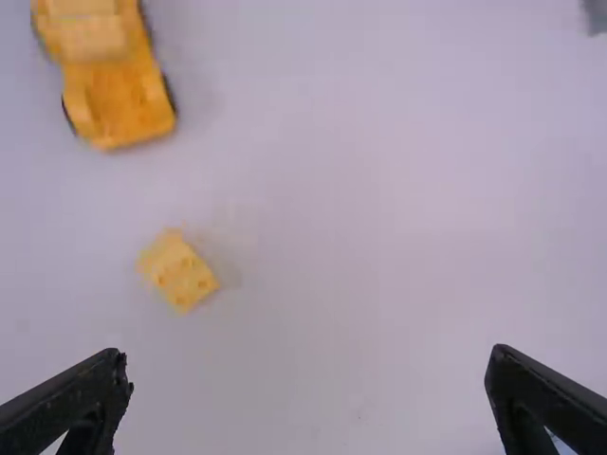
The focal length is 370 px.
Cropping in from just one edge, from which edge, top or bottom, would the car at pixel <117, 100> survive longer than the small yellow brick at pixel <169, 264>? bottom
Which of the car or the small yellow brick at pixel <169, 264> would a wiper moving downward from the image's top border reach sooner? the car
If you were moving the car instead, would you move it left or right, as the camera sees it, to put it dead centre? right
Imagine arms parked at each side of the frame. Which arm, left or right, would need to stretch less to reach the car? left
